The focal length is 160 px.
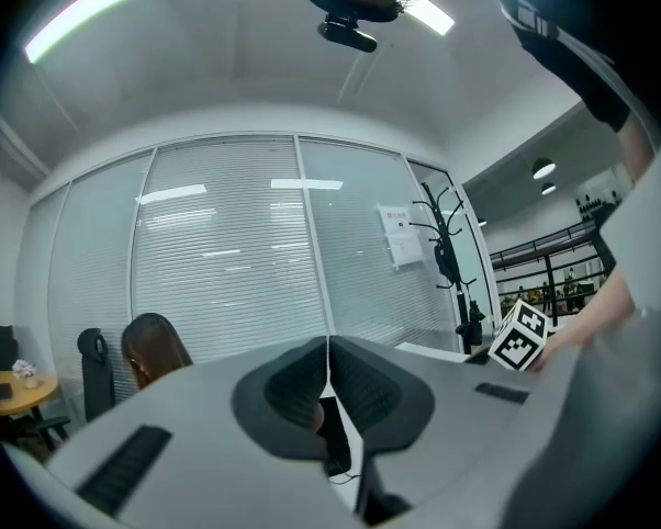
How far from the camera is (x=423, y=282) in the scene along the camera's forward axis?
114.5 centimetres

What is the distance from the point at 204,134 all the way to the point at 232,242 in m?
0.872

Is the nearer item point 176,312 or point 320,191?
point 176,312

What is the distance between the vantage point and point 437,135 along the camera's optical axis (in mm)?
1821

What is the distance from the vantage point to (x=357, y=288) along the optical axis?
0.960 m

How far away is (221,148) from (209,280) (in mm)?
877

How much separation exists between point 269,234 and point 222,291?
0.380m

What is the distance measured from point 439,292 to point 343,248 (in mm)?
890

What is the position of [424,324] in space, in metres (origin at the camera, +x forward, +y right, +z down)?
(1.082, 0.679, 0.438)

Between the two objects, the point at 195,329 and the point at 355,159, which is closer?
the point at 195,329

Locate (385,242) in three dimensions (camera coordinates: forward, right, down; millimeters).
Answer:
(1095, 380, -152)

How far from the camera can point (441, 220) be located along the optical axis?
0.933m

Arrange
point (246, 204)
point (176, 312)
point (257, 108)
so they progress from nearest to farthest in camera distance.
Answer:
point (176, 312)
point (246, 204)
point (257, 108)

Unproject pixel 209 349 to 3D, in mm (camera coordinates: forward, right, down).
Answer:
(637, -574, 415)

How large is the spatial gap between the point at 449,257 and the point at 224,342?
1.337 m

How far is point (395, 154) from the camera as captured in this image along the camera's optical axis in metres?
1.365

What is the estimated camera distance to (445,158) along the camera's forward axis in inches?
68.97

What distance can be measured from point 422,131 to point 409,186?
130.7 cm

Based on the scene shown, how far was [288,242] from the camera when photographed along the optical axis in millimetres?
873

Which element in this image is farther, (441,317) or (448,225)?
(441,317)

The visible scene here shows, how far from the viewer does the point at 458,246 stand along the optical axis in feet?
4.916

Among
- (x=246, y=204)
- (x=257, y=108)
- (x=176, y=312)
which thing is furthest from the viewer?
(x=257, y=108)

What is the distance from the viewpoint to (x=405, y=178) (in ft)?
4.351
